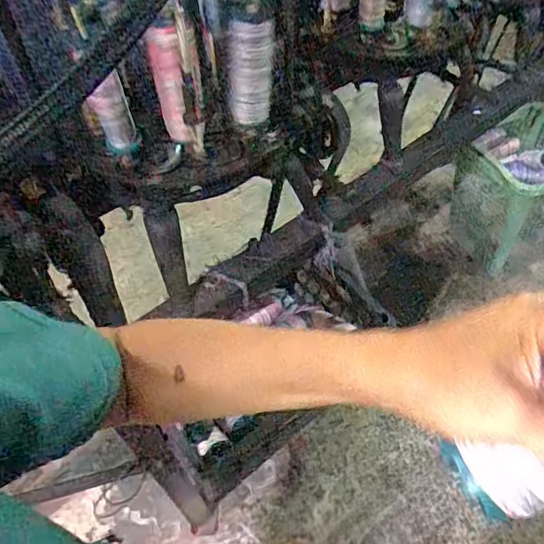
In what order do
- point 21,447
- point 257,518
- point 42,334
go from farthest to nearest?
1. point 257,518
2. point 42,334
3. point 21,447

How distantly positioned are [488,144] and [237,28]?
1071 millimetres

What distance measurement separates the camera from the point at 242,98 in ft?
2.19

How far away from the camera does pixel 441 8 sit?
0.83 m

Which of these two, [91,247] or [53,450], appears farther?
[91,247]

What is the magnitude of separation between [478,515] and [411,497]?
0.15 metres

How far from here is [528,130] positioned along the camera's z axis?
1.46 m

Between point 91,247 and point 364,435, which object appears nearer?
point 91,247

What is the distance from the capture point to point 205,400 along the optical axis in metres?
0.32

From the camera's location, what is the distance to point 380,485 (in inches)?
47.53

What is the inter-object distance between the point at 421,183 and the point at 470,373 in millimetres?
1638

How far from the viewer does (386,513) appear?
3.817 ft

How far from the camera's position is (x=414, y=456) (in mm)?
1240

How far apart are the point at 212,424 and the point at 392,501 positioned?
2.030ft

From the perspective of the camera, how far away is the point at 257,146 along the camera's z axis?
2.402 ft

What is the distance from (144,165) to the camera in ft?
2.29

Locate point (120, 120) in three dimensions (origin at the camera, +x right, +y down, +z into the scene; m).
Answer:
(-0.181, -0.183, 0.641)

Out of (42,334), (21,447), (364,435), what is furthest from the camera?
(364,435)

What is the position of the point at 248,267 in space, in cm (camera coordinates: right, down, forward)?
(-3.7, -0.8, 85.1)

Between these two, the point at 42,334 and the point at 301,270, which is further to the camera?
the point at 301,270

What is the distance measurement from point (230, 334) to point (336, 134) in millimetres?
614

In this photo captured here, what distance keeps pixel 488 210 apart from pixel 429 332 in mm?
1271

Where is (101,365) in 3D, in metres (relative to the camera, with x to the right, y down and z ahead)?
(-0.102, 0.056, 0.323)
